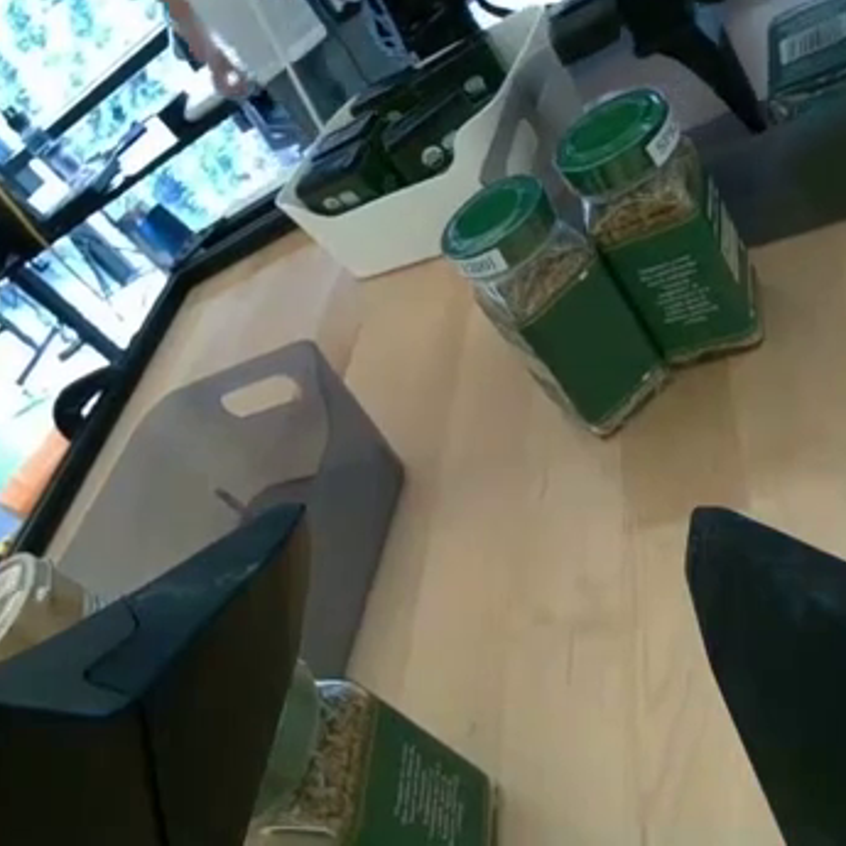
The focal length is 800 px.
(1) To bring the green-lidded jar seen at (548, 295) to the grey bin seen at (217, 462), should the robot move it toward the left or the right side of the image?
Solution: Left.
(2) Considering only width, is the green-lidded jar seen at (548, 295) narrow enough to pass between fingers opened to 11 cm?
Solution: Yes.
(3) In the image, to move the green-lidded jar seen at (548, 295) to the grey bin seen at (217, 462), is the direction down or up?
Solution: Down.
(4) Would getting the green-lidded jar seen at (548, 295) to the grey bin seen at (217, 462) involve moving it closer to the camera or farther from the camera?
Solution: Farther.
